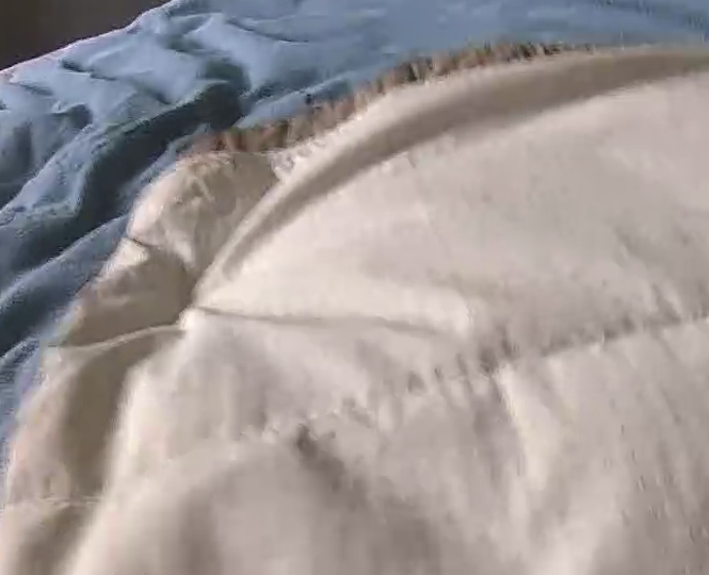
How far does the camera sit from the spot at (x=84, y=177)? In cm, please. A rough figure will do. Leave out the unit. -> 46
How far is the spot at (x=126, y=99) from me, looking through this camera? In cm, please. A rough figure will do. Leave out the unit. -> 55
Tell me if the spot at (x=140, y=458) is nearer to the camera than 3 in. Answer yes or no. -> no
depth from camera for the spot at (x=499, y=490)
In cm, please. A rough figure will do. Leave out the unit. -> 13
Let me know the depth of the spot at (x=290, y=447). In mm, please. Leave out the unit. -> 148
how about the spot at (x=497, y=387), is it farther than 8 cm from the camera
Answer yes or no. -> yes
